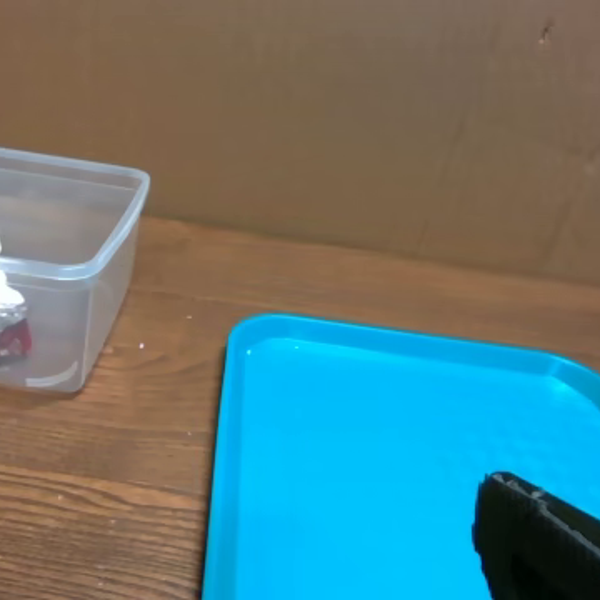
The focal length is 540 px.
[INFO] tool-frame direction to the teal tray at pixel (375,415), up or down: down
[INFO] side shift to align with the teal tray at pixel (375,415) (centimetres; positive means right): +11
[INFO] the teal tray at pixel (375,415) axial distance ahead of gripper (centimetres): 22
